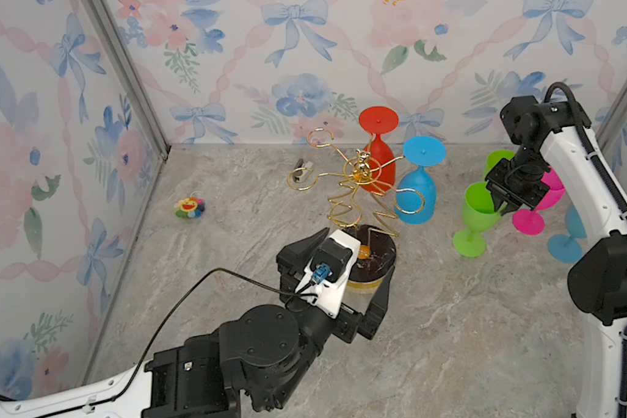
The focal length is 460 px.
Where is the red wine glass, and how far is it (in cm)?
(376, 121), 86.0 cm
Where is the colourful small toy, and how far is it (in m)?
(189, 208), 1.089 m
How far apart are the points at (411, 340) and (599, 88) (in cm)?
77.0
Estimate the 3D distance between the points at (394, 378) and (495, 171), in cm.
43.2
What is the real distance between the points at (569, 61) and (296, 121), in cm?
68.0
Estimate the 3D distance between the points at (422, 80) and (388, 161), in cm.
40.0
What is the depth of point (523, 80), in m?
1.117
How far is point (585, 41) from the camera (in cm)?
103.0
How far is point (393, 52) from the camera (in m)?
1.052
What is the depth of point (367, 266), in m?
0.987
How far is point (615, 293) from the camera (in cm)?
58.5
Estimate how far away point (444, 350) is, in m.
0.894
